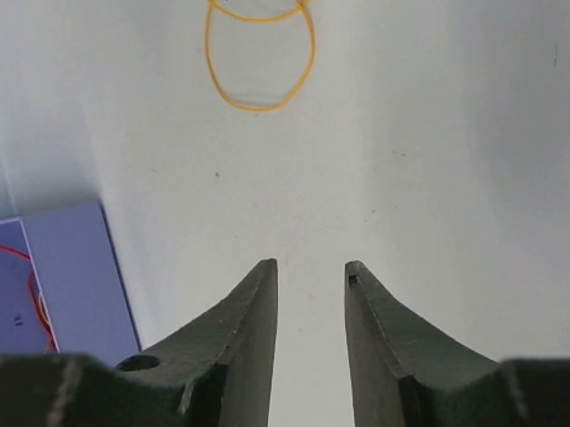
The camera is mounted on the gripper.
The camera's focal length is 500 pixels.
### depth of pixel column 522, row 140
23.0 cm

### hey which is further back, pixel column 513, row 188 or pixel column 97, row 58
Pixel column 97, row 58

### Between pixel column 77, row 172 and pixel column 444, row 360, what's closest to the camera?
Pixel column 444, row 360

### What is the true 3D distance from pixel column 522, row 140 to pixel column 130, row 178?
31.1 cm

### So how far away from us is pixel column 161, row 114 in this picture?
38.3 cm

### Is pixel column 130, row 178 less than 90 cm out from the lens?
Yes

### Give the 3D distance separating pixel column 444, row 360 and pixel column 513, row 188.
19.0 cm

